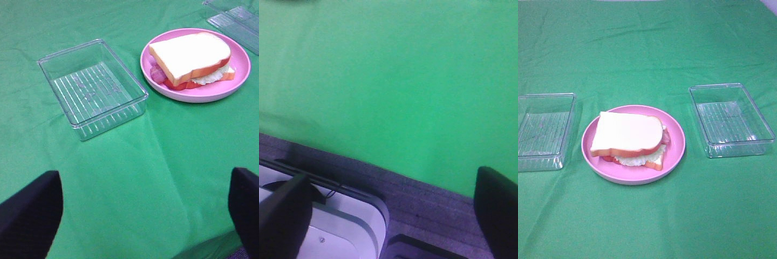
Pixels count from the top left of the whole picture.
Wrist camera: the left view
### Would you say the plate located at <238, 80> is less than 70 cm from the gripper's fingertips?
Yes.

